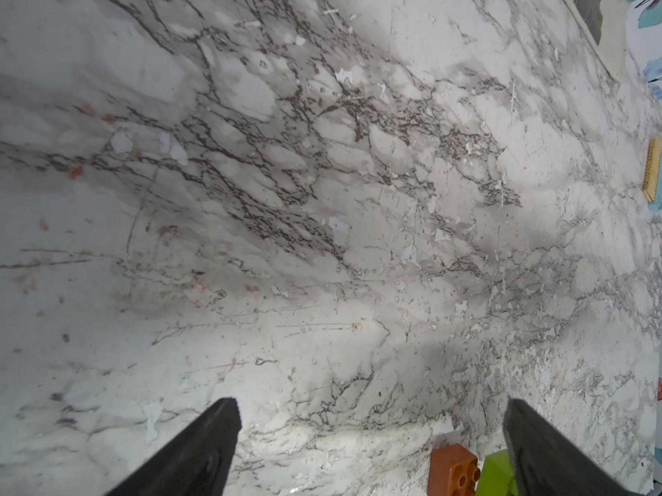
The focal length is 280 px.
**Question:** Give the along-axis distance from the fingertip plane to the orange brick near (454, 469). Answer in cm. A rough figure will do. Leave out the unit.
**Answer:** 5

**Question:** sideways move needed to align with the orange brick near (454, 469) (cm)? A rough figure will do. Leave out the unit. Count right as positive.
**Answer:** +6

**Question:** What is the vertical displacement of the orange brick near (454, 469) from the gripper axis in the gripper's frame (cm)? A rough figure will do. Leave out the unit. Count down as positive.
**Answer:** +13

